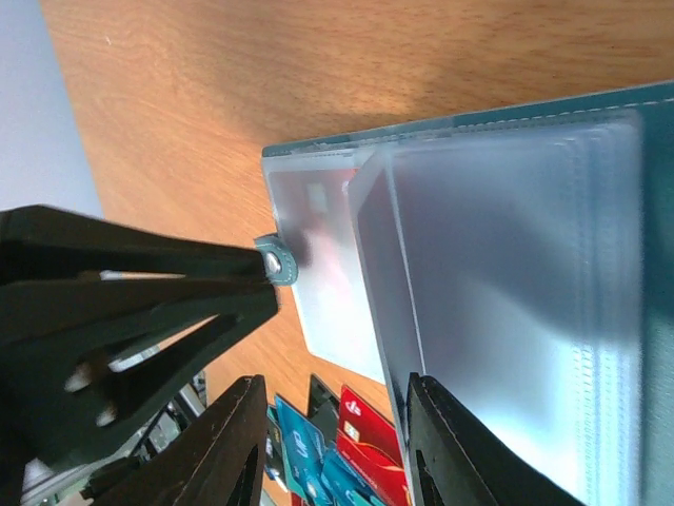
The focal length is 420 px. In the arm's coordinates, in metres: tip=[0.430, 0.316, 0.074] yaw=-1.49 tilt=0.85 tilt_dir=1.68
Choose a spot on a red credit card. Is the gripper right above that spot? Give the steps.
Red credit card: at (365, 442)
Going straight down, the gripper lands at: (458, 316)
Offset right in the image ≈ -0.047 m
Offset up in the image ≈ -0.113 m
Image right, in the arm's axes = (cos(yaw), sin(yaw)) = (cos(-1.49), sin(-1.49)) = (0.081, -0.997)
Image up, in the arm's axes = (-sin(yaw), cos(yaw)) = (0.997, 0.081)
Move = offset right · image right + offset up · image up = -0.047 · (0.081, -0.997) + (-0.113) · (0.997, 0.081) = (-0.116, 0.038) m
Goal = tip + move = (0.430, 0.316) + (-0.116, 0.038) = (0.314, 0.354) m
Length of the move = √((-0.116)² + 0.038²) = 0.122 m
Lined up (within 0.02 m)? 0.122 ≥ 0.02, so no
